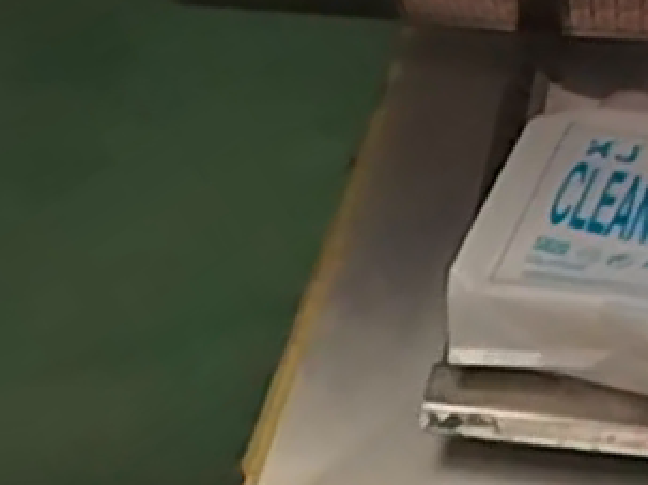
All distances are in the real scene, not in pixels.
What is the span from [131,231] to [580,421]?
88.7cm

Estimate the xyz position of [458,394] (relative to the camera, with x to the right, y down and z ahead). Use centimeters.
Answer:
(6.3, 7.2, 59.2)

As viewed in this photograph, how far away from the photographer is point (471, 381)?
0.592 m

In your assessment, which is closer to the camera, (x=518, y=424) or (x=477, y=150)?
(x=518, y=424)

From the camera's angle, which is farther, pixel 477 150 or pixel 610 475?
pixel 477 150

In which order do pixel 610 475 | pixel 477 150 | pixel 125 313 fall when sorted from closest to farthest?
pixel 610 475 < pixel 477 150 < pixel 125 313

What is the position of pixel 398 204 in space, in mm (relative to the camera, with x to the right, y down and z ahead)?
(43, -22, 726)

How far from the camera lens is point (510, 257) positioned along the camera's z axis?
58.6 centimetres

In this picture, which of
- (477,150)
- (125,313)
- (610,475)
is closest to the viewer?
(610,475)

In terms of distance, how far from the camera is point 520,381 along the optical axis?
584mm

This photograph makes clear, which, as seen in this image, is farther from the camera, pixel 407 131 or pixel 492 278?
pixel 407 131

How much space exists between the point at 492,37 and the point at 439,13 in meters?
0.037

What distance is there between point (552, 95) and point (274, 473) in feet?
0.943

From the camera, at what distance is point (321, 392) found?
63.4 centimetres

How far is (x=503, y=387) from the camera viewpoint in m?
0.587

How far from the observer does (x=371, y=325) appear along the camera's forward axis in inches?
26.50

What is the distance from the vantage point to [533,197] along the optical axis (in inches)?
24.03

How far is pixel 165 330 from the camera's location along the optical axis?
1.335 metres

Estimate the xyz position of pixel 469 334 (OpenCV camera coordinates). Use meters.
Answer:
(0.068, 0.043, 0.588)

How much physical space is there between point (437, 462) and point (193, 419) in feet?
2.388

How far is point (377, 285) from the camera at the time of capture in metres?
0.692

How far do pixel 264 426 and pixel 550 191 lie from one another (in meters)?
0.183

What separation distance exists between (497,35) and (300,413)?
284 mm
